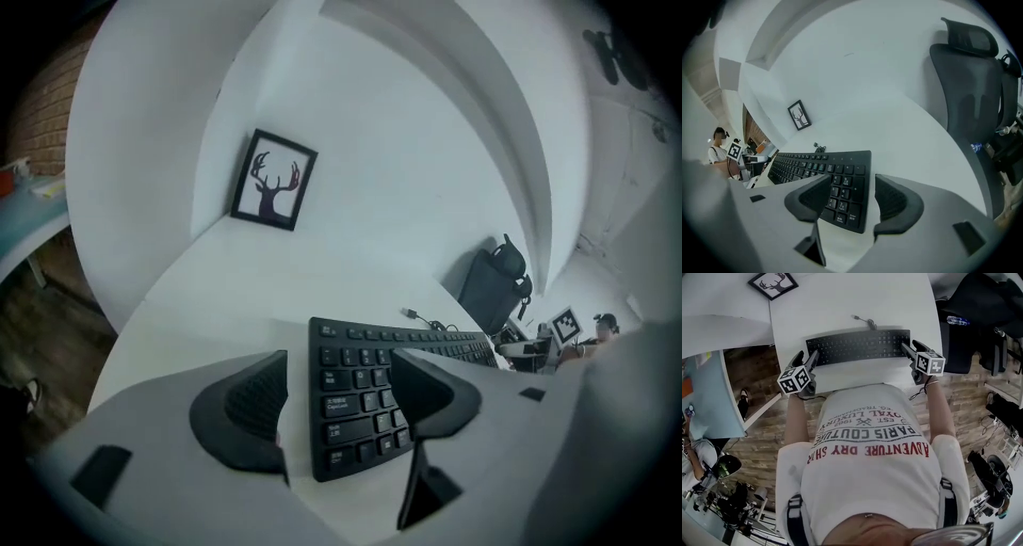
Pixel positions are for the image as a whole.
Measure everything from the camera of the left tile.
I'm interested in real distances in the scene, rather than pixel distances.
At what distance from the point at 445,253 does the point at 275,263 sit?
69.2cm

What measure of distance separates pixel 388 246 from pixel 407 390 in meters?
0.519

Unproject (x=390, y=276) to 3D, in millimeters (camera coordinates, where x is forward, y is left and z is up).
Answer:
(440, -137, -13)

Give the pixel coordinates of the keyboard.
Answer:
(427, 343)

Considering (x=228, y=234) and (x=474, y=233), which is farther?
(x=474, y=233)

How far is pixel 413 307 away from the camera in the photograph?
1.166 feet

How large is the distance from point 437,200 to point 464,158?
0.642 ft

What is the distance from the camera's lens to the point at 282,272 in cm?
24.6

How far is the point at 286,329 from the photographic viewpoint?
170 millimetres

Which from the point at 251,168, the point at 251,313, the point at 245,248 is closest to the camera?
the point at 251,313

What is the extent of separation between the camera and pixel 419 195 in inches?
18.22

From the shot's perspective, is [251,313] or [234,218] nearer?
[251,313]

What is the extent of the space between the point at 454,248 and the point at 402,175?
44.7 cm

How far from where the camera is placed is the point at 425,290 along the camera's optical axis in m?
0.499

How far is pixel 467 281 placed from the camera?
67.8cm

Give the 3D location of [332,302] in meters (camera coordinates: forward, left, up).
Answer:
(0.247, 0.014, -0.047)

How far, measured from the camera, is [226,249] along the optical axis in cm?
22.3

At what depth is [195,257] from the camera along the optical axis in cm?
17.9
